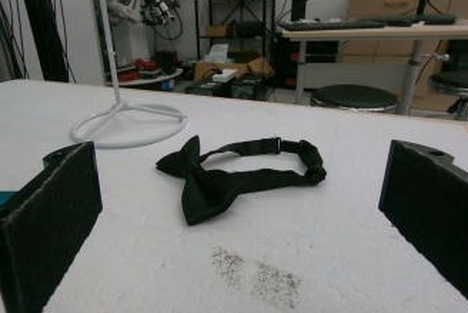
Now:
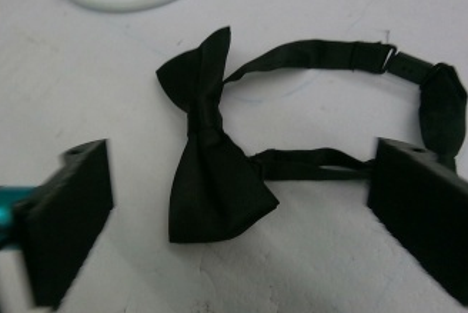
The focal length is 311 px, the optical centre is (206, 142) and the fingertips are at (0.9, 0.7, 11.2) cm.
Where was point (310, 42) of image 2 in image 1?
[239, 143]
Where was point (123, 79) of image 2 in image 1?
[132, 171]
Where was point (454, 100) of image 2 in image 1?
[311, 150]
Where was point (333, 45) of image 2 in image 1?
[251, 142]
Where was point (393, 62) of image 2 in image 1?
[282, 145]
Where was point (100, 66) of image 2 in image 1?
[115, 168]
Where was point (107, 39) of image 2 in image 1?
[117, 158]
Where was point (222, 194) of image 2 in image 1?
[215, 189]
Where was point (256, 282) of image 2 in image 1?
[245, 233]
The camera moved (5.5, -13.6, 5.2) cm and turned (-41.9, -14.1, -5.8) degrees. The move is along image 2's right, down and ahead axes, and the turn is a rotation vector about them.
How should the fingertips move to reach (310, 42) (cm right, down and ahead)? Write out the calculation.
In image 1: (239, 143)
Lens distortion: small
Corrected for the turn = (239, 143) rotated by (41.9, 14.1, 5.8) degrees = (366, -137)
Disparity in y = -137 − 42 = -179 px
Pixels from centre = -137 − 142 = -279 px
Depth = (focal length × move down − pixels from centre × move ahead) ÷ disparity = (311 × (-13.6) − (-279) × 5.2) ÷ (-179) = (-4229.6 − (-1450.8)) ÷ (-179) = -2778.8 ÷ (-179) = 15.5 cm
Right of the camera = (x − centre x) × depth ÷ focal length = (310 − 206) × 15.5 ÷ 311 = 5.2 cm
Down from the camera = (y − centre y) × depth ÷ focal length = (42 − 142) × 15.5 ÷ 311 = -5.0 cm
Offset = (right, down, depth) − fingertips = (5.2, -5.0, 15.5) − (0.9, 0.7, 11.2) = (4.3, -5.7, 4.3) cm
Would the fingertips close on that exact spot? no
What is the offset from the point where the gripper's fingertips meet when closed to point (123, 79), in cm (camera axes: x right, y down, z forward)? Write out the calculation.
In image 1: (132, 171)
Lens distortion: small
Corrected for the turn = (132, 171) rotated by (41.9, 14.1, 5.8) degrees = (216, -92)
Disparity in y = -92 − 79 = -171 px
Pixels from centre = -92 − 142 = -234 px
Depth = (focal length × move down − pixels from centre × move ahead) ÷ disparity = (311 × (-13.6) − (-234) × 5.2) ÷ (-171) = (-4229.6 − (-1216.8)) ÷ (-171) = -3012.8 ÷ (-171) = 17.6 cm
Right of the camera = (x − centre x) × depth ÷ focal length = (123 − 206) × 17.6 ÷ 311 = -4.7 cm
Down from the camera = (y − centre y) × depth ÷ focal length = (79 − 142) × 17.6 ÷ 311 = -3.6 cm
Offset = (right, down, depth) − fingertips = (-4.7, -3.6, 17.6) − (0.9, 0.7, 11.2) = (-5.6, -4.3, 6.4) cm
Would the fingertips close on that exact spot? no
